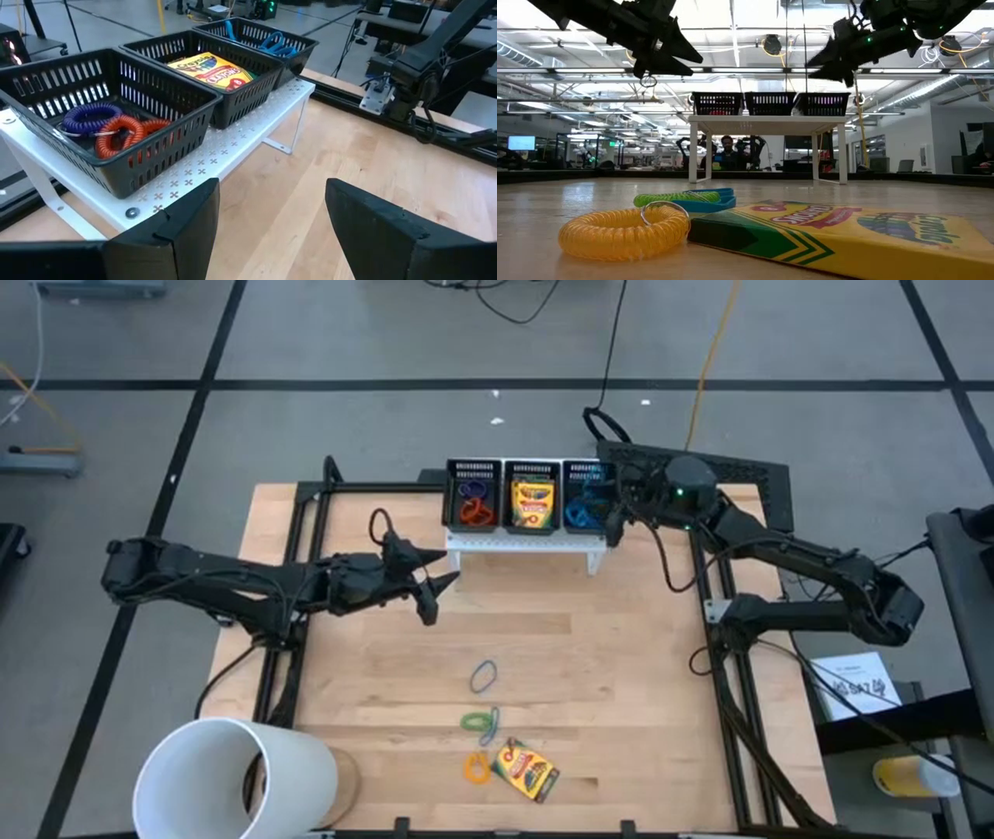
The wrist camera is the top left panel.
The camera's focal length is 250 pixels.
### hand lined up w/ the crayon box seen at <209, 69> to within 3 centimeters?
No.

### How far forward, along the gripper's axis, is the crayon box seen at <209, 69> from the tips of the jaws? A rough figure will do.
About 20 centimeters.

